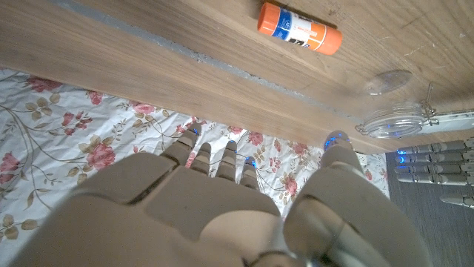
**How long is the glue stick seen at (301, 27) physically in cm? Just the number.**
10.7

